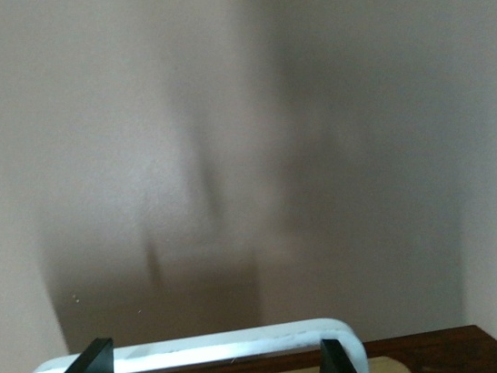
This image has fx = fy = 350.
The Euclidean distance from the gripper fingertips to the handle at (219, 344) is 5 mm.
